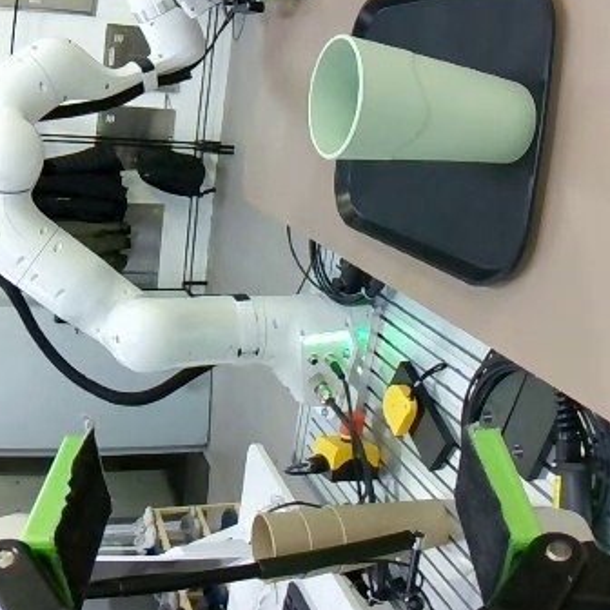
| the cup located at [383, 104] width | 7.2 centimetres. |
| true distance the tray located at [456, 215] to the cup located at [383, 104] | 19.4 centimetres. |
